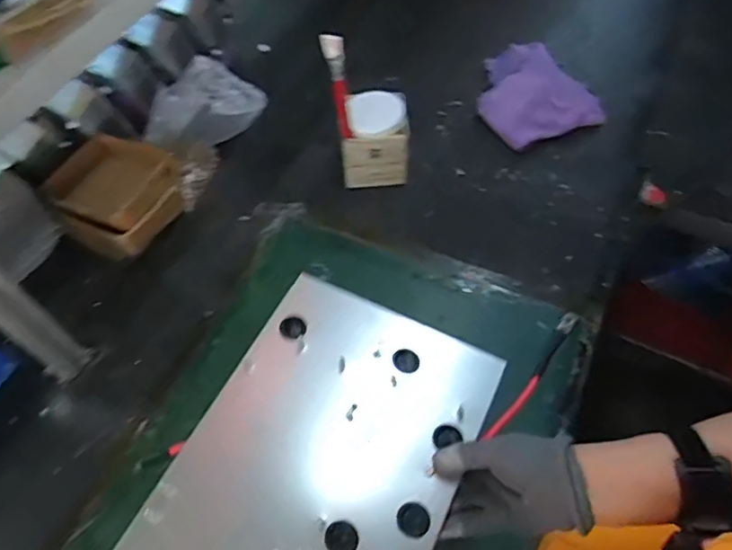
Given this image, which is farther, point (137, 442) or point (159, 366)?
point (159, 366)

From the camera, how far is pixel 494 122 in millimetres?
1036

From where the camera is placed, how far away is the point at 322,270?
2.895ft

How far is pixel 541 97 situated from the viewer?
1.00 metres

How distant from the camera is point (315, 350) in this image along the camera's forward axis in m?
0.59

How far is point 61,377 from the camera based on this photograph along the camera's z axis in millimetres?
767

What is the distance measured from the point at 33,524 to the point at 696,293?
120.3 centimetres

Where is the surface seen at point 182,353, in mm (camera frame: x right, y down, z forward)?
(-269, 115, 813)

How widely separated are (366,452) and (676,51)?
1.05 m

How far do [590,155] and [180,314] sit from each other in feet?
2.44

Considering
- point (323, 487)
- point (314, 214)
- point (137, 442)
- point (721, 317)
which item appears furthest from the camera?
point (721, 317)

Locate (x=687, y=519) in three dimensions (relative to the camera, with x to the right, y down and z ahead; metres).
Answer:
(0.237, 0.180, 0.416)

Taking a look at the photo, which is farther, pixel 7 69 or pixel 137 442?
pixel 137 442

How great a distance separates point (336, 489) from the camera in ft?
1.69

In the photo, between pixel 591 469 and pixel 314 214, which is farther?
pixel 314 214

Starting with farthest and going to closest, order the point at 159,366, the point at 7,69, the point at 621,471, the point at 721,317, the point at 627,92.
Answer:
the point at 627,92 → the point at 721,317 → the point at 159,366 → the point at 7,69 → the point at 621,471

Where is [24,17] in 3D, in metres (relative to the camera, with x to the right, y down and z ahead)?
(-0.348, -0.262, 0.561)

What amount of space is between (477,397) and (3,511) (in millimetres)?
651

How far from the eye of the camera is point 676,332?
115.8 cm

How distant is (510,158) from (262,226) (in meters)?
0.45

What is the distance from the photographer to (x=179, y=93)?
0.85m

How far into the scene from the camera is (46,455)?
2.569ft

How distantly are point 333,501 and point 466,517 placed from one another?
0.12 m
